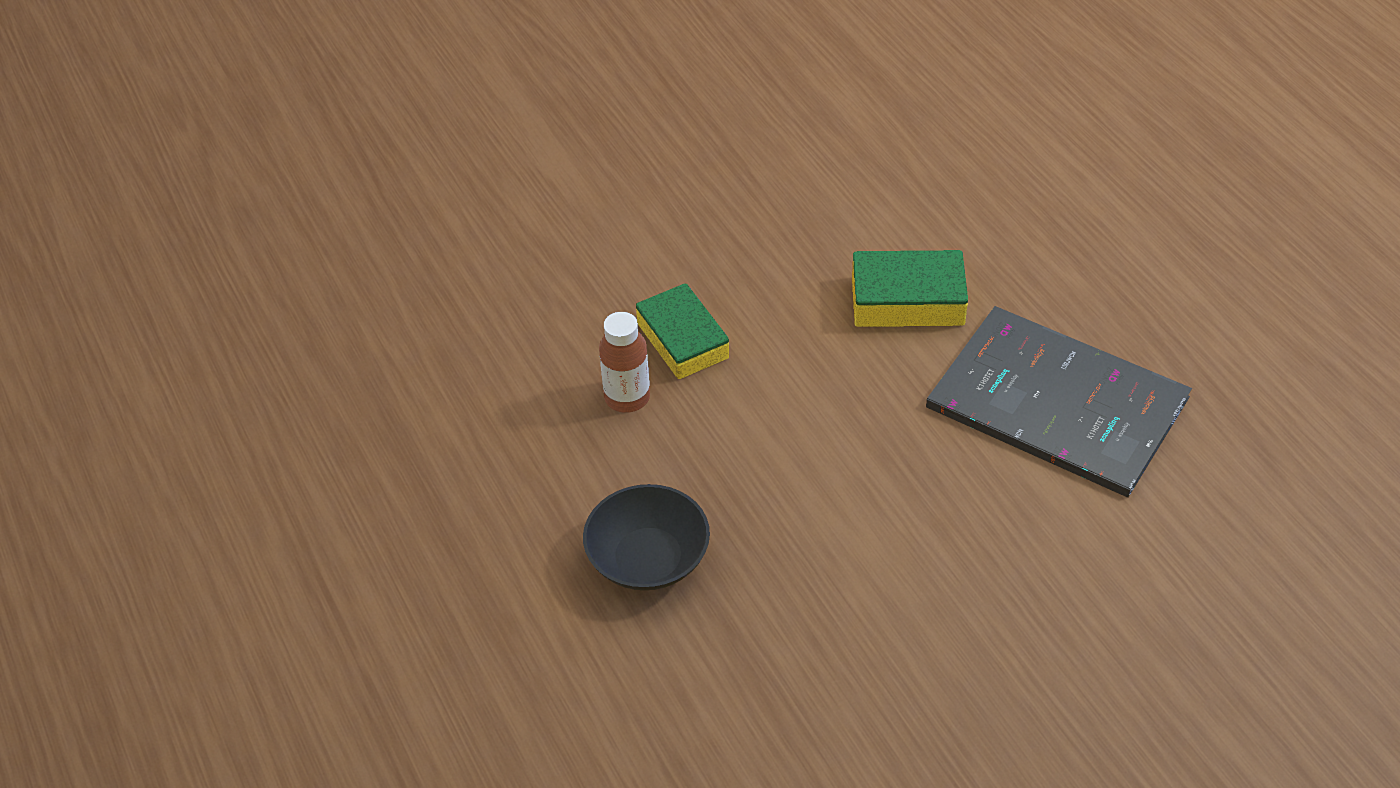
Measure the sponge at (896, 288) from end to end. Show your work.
True span ≈ 10.7 cm
Edge pixels: (853, 289), (966, 287)
Span in pixels = √((966 - 853)² + (289 - 287)²) = 113 px
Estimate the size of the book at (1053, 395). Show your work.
True span ≈ 20.1 cm
Edge pixels: (960, 353), (1160, 443)
Span in pixels = √((1160 - 960)² + (443 - 353)²) = 219 px
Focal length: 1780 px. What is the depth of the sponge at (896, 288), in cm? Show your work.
Depth = focal length · true span / span in pixels = 1780 · 10.7 / 113 = 168.5 cm
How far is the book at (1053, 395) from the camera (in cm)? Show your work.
Depth = focal length · true span / span in pixels = 1780 · 20.1 / 219 = 163.4 cm
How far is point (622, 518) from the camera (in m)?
1.55
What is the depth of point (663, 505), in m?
1.55
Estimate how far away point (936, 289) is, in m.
1.69
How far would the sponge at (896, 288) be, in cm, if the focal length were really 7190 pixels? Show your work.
Depth = focal length · true span / span in pixels = 7190 · 10.7 / 113 = 680.8 cm
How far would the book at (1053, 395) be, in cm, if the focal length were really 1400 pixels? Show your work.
Depth = focal length · true span / span in pixels = 1400 · 20.1 / 219 = 128.5 cm
